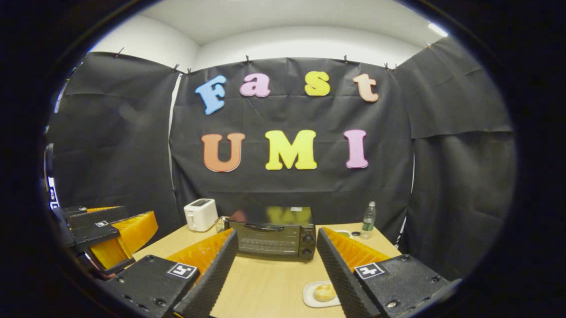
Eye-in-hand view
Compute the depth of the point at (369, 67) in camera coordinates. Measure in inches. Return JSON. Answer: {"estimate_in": 42.7}
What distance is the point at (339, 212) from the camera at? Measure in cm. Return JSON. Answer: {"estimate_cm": 100.3}
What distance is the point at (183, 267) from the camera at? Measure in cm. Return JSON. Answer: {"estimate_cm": 5.7}
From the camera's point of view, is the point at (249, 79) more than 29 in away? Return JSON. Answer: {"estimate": true}
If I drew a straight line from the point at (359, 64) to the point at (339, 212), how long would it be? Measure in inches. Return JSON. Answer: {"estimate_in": 58.1}
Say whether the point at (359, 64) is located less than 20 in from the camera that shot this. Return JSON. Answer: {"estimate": false}
